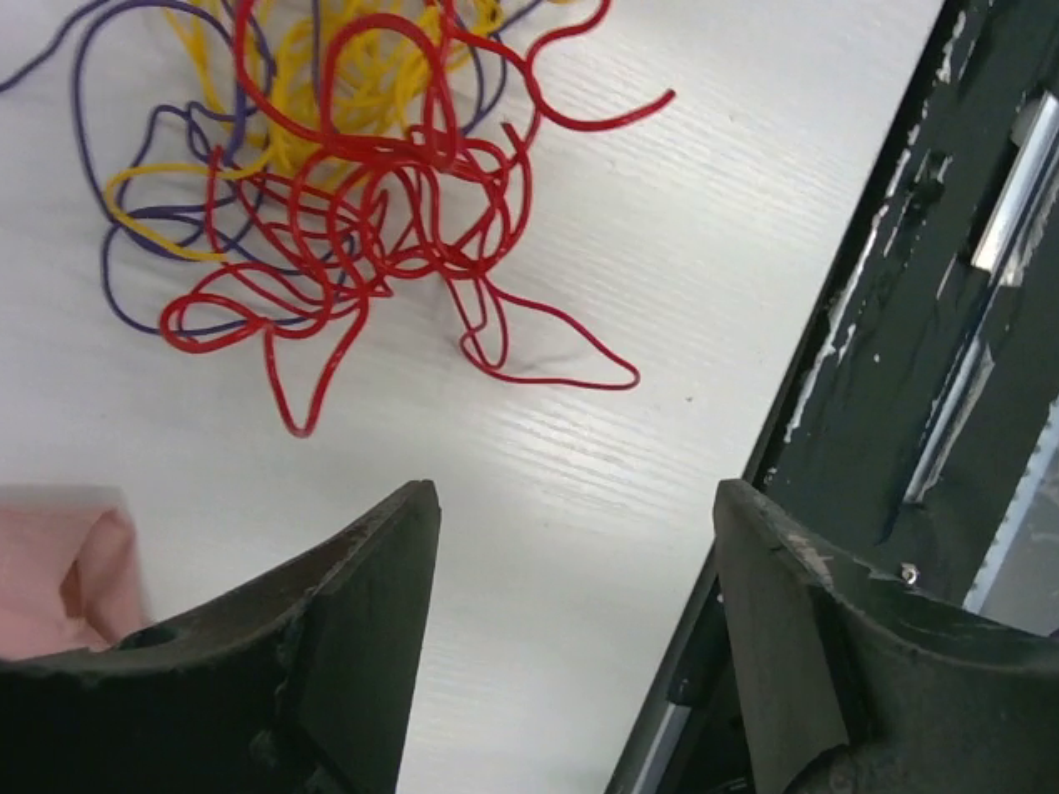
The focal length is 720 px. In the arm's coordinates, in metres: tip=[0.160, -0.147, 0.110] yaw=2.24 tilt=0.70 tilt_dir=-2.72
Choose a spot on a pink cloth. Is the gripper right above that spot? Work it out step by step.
Pink cloth: pixel (0, 582)
Where the gripper would land: (517, 396)
Error right in the picture: about -0.154 m
Error up in the picture: about -0.043 m
Picture right, in the arm's axes = (cos(yaw), sin(yaw)) = (cos(2.24), sin(2.24)) = (-0.620, 0.784)
Picture up, in the arm's axes = (-sin(yaw), cos(yaw)) = (-0.784, -0.620)
Move = error right * picture right + error up * picture up = -0.154 * (-0.620, 0.784) + (-0.043) * (-0.784, -0.620) = (0.129, -0.094) m
New position = tip + move = (0.160, -0.147) + (0.129, -0.094) = (0.289, -0.241) m
Distance to move = sqrt(0.129^2 + (-0.094)^2) = 0.160 m
Lined up (within 0.02 m)? 0.160 >= 0.02, so no
